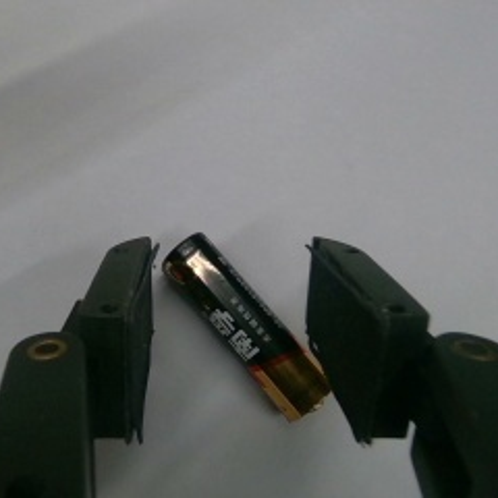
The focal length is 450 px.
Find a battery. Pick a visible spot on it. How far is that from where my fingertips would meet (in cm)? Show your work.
Where the fingertips would meet: pixel (223, 279), depth ≈ 11.4 cm
Battery: pixel (256, 337), depth ≈ 10.8 cm
Ahead = object depth - fingertip depth = 10.8 - 11.4 = -0.6 cm
Right of the fingertips ≈ 0.7 cm
Down from the fingertips ≈ 1.4 cm
Distance = √(ahead² + right² + down²) = √((-0.6)² + 0.7² + 1.4²) = 1.7 cm
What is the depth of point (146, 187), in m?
0.133
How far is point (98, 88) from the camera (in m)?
0.144
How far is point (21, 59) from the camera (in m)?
0.145
